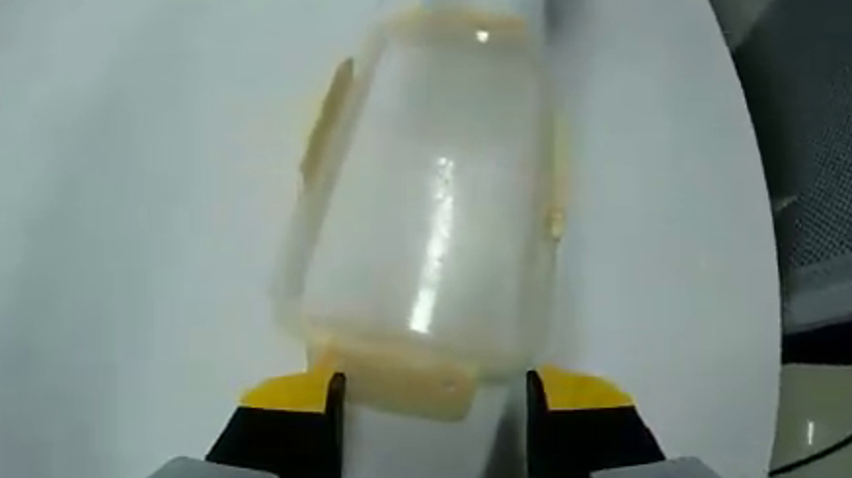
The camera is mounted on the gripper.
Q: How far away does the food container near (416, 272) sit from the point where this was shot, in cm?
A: 16.5 centimetres
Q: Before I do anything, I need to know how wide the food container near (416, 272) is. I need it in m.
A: 0.117 metres
